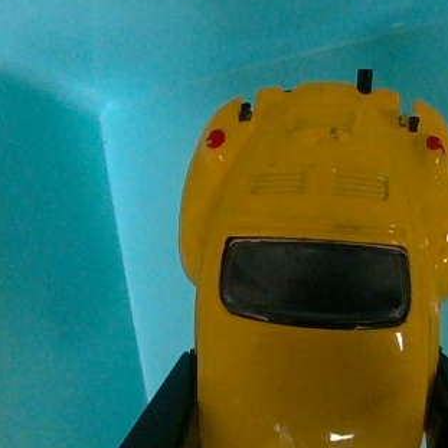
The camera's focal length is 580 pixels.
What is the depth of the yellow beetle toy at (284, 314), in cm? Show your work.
Real size ≈ 3.4 cm
Opposite edges: (196, 314), (438, 314)
Apparent size = 438 − 196 = 242 px
Distance = focal length × real size ÷ apparent size = 580 × 3.4 ÷ 242 = 8.1 cm
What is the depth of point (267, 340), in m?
0.079
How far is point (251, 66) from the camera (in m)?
0.252
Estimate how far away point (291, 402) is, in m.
0.079
